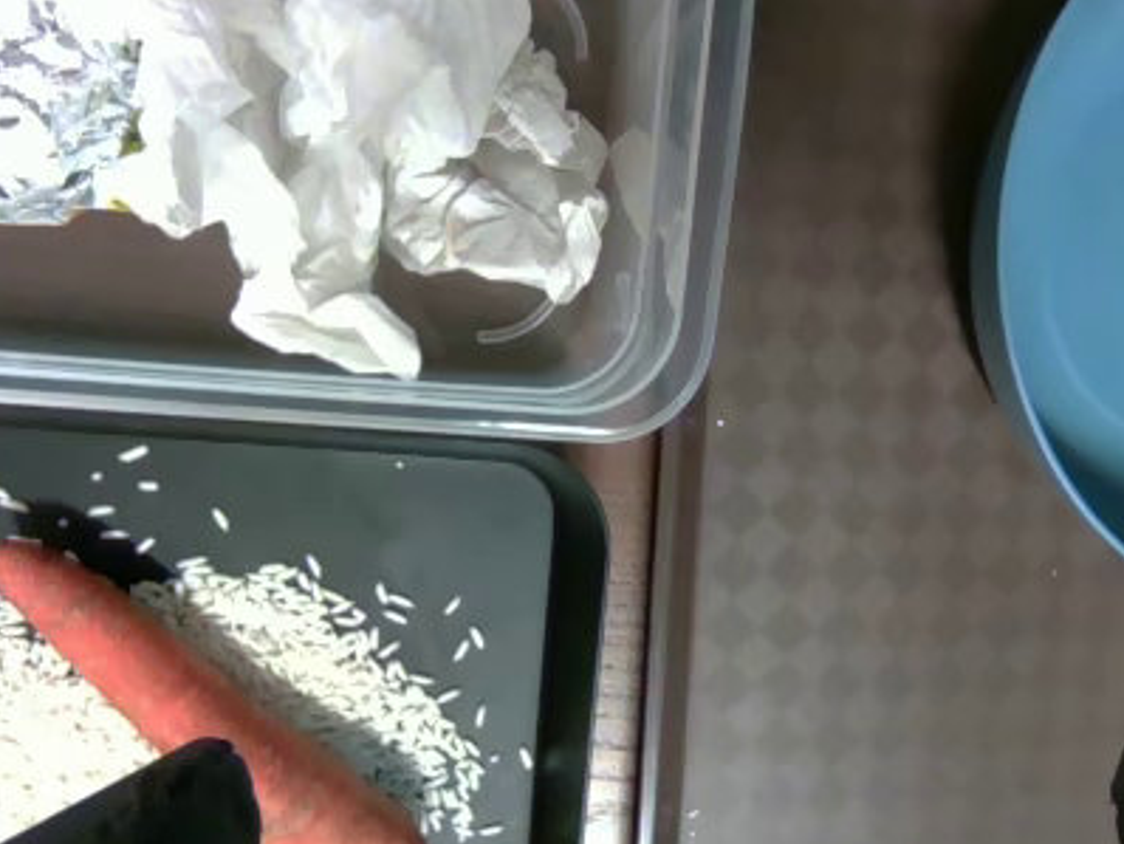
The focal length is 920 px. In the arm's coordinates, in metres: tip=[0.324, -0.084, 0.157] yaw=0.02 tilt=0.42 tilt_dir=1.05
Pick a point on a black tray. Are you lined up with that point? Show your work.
Black tray: at (450, 517)
Going straight down, the gripper lands at: (541, 526)
Offset right in the image ~ -0.025 m
Offset up in the image ~ 0.003 m
Image right, in the arm's axes = (cos(yaw), sin(yaw)) = (cos(0.02), sin(0.02)) = (1.000, 0.020)
Image up, in the arm's axes = (-sin(yaw), cos(yaw)) = (-0.020, 1.000)
Move = offset right * image right + offset up * image up = -0.025 * (1.000, 0.020) + 0.003 * (-0.020, 1.000) = (-0.025, 0.003) m
Target = tip + move = (0.324, -0.084) + (-0.025, 0.003) = (0.299, -0.081) m
Distance to move = sqrt((-0.025)**2 + 0.003**2) = 0.025 m
Lined up (within 0.02 m)? 0.025 >= 0.02, so no
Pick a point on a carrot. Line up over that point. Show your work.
Carrot: at (343, 839)
Going straight down, the gripper lands at: (541, 526)
Offset right in the image ~ -0.051 m
Offset up in the image ~ -0.073 m
Image right, in the arm's axes = (cos(yaw), sin(yaw)) = (cos(0.02), sin(0.02)) = (1.000, 0.020)
Image up, in the arm's axes = (-sin(yaw), cos(yaw)) = (-0.020, 1.000)
Move = offset right * image right + offset up * image up = -0.051 * (1.000, 0.020) + (-0.073) * (-0.020, 1.000) = (-0.050, -0.074) m
Target = tip + move = (0.324, -0.084) + (-0.050, -0.074) = (0.274, -0.158) m
Distance to move = sqrt((-0.050)**2 + (-0.074)**2) = 0.089 m
Already lined up (within 0.02 m)? 0.089 >= 0.02, so no
